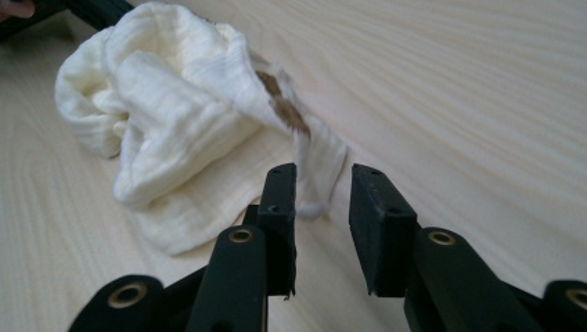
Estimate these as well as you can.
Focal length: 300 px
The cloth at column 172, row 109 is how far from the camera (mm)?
142 millimeters
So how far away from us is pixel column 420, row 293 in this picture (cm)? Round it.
7 centimeters
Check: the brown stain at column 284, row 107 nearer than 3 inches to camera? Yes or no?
no
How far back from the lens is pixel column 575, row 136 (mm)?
146 millimeters
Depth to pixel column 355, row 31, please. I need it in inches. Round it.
8 inches
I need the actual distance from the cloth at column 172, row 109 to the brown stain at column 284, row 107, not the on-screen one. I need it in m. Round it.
0.05 meters
